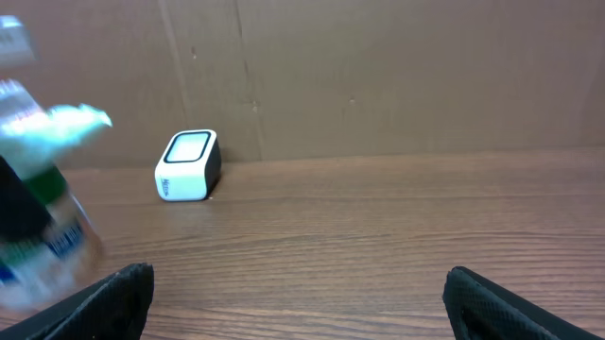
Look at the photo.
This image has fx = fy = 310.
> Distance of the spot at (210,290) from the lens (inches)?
Maybe 13.1 inches.
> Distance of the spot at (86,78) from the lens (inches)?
Maybe 24.5 inches.
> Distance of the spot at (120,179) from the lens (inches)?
Maybe 25.0 inches.
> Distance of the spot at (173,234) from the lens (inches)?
Maybe 17.2 inches.
